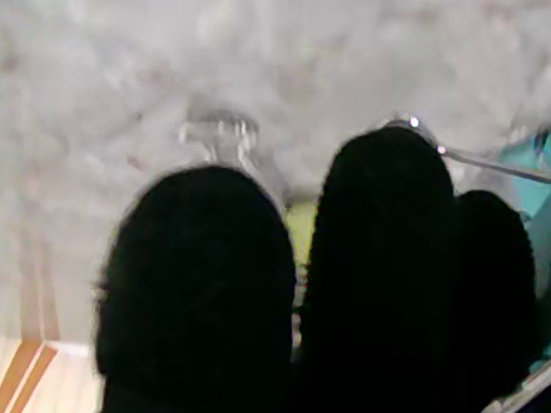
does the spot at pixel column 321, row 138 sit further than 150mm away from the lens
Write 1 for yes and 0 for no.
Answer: 1
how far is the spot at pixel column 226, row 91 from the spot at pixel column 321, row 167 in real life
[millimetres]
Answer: about 45mm
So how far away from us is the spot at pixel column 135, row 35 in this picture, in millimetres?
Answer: about 188mm
